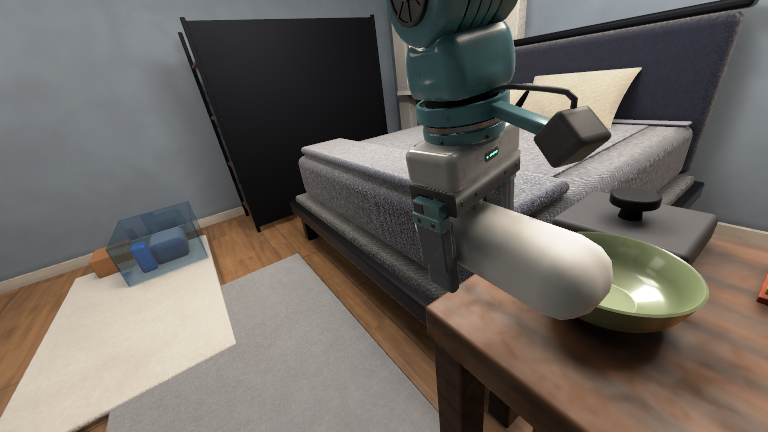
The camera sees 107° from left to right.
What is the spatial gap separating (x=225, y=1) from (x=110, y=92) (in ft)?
3.910

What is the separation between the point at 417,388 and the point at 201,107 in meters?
2.833

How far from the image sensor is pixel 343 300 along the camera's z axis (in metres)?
1.635

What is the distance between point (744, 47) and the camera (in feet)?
4.690

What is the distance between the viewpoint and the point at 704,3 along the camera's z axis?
54.29 inches

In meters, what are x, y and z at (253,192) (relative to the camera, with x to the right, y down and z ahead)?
(-1.112, -0.200, 2.449)

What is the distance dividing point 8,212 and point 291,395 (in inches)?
105.99

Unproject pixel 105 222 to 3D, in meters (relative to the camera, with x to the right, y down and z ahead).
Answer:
(-2.367, 0.055, 2.443)

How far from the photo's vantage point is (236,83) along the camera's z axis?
7.062 feet

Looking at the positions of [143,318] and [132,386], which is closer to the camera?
[132,386]

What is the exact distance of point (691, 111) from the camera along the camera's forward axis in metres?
1.514

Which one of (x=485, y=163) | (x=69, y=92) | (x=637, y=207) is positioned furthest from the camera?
(x=69, y=92)

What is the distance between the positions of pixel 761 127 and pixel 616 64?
2.453ft

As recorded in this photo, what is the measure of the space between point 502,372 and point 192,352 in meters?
1.608

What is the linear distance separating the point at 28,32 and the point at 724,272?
3471 millimetres

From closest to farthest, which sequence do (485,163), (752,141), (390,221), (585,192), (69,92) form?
1. (485,163)
2. (585,192)
3. (390,221)
4. (752,141)
5. (69,92)

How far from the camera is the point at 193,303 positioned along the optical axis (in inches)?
68.02

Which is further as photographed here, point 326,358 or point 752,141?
point 752,141

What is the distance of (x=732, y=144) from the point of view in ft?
5.146

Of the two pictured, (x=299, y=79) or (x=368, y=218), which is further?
(x=299, y=79)

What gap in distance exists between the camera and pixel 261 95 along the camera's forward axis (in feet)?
7.448

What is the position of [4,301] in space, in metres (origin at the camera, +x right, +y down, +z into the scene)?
(-2.744, 0.618, 2.079)

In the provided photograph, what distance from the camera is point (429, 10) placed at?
16.7 centimetres
